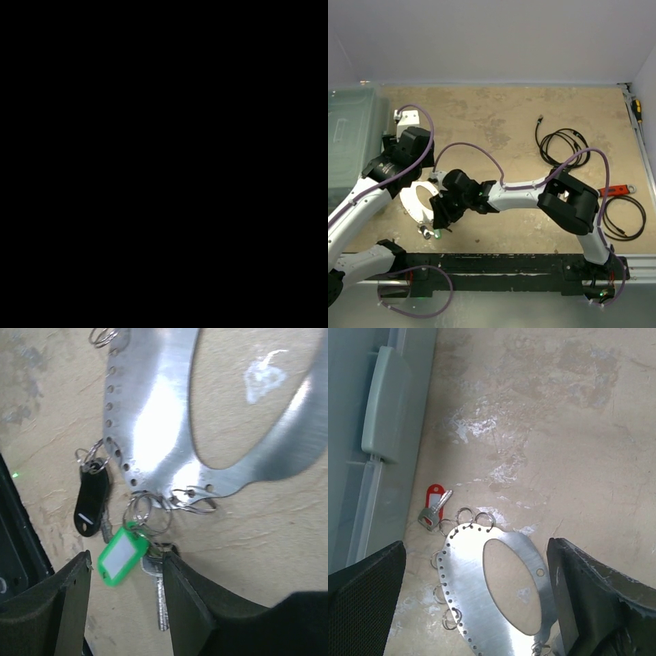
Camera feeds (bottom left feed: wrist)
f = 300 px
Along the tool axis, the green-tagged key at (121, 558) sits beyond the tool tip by 1.1cm.
